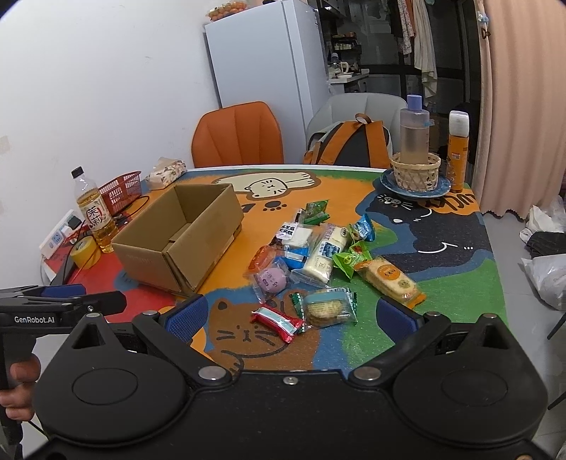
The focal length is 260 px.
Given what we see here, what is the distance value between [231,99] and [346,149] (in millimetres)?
798

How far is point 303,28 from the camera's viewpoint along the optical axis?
1.040 m

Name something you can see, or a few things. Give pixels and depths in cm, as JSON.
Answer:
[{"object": "plate", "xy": [406, 192], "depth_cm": 49.6}, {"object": "red packet", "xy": [278, 320], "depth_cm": 31.6}, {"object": "biscuit pack", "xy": [325, 311], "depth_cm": 31.2}]

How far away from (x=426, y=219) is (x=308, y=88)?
3.295 ft

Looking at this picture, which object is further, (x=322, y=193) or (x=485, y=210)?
(x=485, y=210)

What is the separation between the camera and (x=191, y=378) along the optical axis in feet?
0.175

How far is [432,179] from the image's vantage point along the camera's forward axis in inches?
19.27

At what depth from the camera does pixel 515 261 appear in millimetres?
1145

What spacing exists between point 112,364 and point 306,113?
53.92 inches

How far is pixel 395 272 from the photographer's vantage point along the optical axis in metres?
0.339

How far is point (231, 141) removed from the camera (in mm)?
1311

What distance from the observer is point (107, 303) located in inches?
6.75

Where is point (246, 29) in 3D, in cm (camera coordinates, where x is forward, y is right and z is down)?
(104.6, -22.4, -104.6)

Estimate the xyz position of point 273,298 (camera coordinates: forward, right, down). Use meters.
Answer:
(0.372, -0.024, 0.093)

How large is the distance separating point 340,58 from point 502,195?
2.337 meters

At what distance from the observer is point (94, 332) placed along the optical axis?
0.225 ft

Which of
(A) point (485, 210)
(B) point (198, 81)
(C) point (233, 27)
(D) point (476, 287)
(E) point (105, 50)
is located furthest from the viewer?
(A) point (485, 210)

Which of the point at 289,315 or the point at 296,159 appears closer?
the point at 289,315
